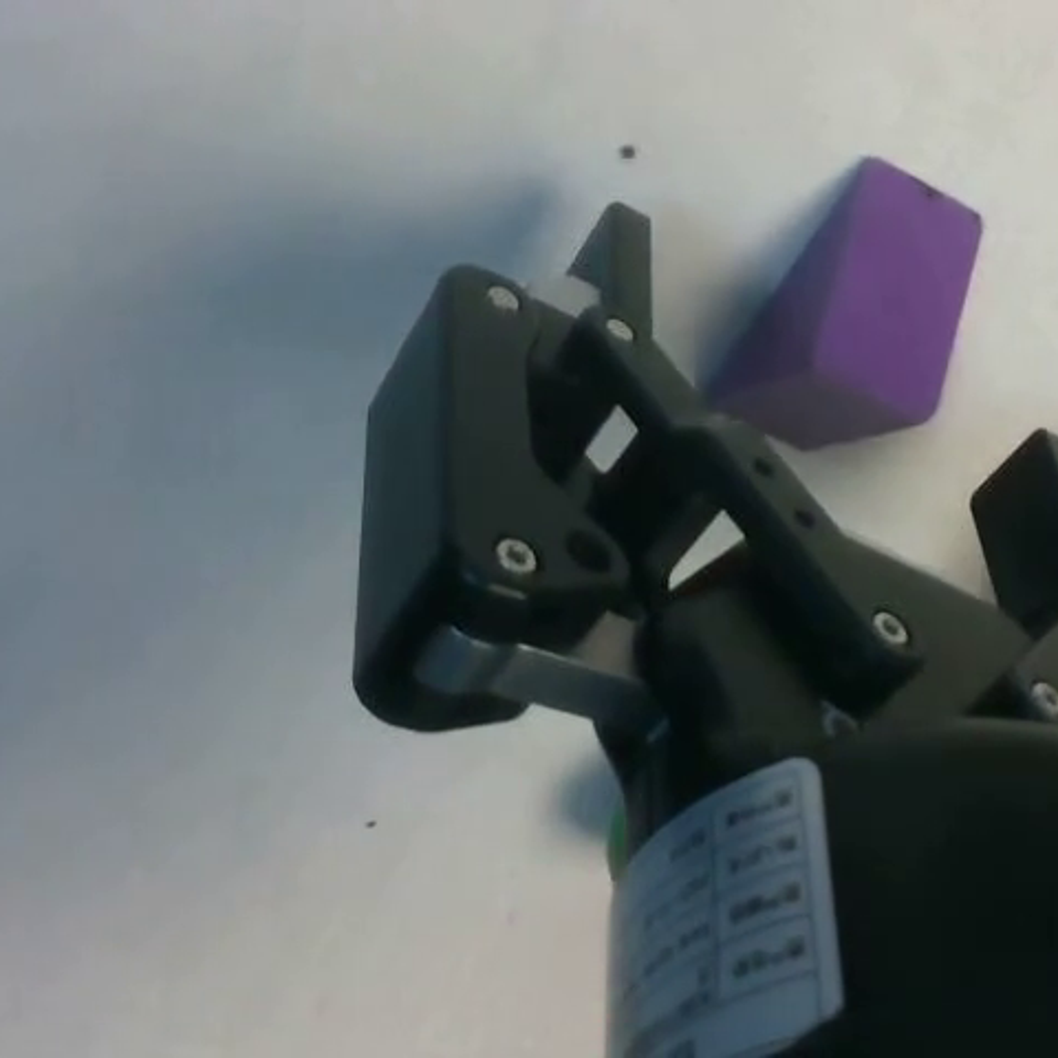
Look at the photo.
Does the block seen at (854, 309) measure wider than 44 millimetres across? True or false?
Answer:
false
Give me a length estimate for the block seen at (854, 309). (Unit: millimeters) Digits only.
Answer:
55
